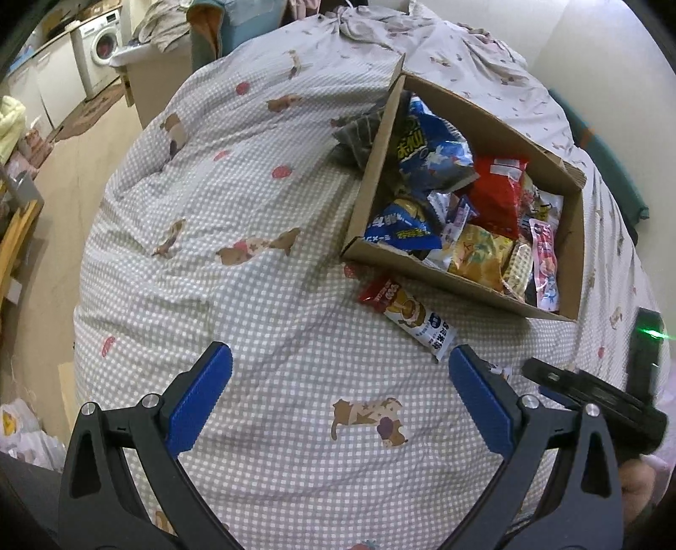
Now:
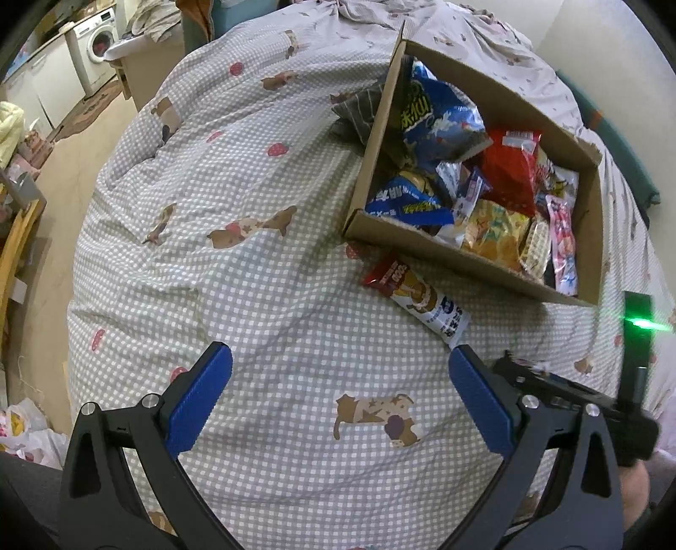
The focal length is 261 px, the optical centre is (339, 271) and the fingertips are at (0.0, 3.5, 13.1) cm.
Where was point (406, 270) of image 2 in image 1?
[398, 288]
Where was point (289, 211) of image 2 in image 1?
[293, 232]
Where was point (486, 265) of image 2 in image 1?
[471, 286]
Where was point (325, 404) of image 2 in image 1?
[323, 408]
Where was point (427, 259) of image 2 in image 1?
[418, 279]
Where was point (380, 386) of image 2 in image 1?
[372, 391]
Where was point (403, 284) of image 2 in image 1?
[395, 302]
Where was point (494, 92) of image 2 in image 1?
[484, 123]
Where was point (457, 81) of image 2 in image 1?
[450, 116]
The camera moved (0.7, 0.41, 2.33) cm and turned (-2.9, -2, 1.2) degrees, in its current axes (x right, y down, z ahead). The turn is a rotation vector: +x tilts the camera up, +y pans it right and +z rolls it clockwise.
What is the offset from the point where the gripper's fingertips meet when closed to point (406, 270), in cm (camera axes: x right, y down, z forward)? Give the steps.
Match in image 1: (398, 288)
Lens distortion: small
Corrected for the turn = (398, 288) rotated by (2.9, 2, -1.2) degrees = (408, 274)
Parallax in y = 274 - 270 = 4 px, too small to triangulate
Depth ≈ 21.8 cm
Right of the camera = (x - centre x) * depth / focal length = (406 - 339) * 21.8 / 261 = 5.6 cm
Down from the camera = (y - centre y) * depth / focal length = (270 - 271) * 21.8 / 261 = -0.1 cm
From the fingertips = (right, down, depth) - fingertips = (5.6, -0.1, 21.8) - (0.0, 3.5, 13.1) = (5.6, -3.6, 8.7) cm
Between the fingers? no
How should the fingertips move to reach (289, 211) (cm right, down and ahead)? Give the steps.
Match in image 1: (293, 232)
Lens distortion: small
Corrected for the turn = (293, 232) rotated by (2.9, 2, -1.2) degrees = (301, 220)
Parallax in x = 301 - 289 = 12 px
Pixels from centre = 301 - 339 = -38 px
Depth = (focal length * move right - pixels from centre * move ahead) / parallax = (261 * 0.7 - (-38) * 2.33) / 12 = (182.7 - (-88.54)) / 12 = 271.24 / 12 = 22.6 cm
Right of the camera ≈ -4.5 cm
Down from the camera ≈ -5.4 cm
From the fingertips = (right, down, depth) - fingertips = (-4.5, -5.4, 22.6) - (0.0, 3.5, 13.1) = (-4.5, -8.9, 9.5) cm
Between the fingers? no
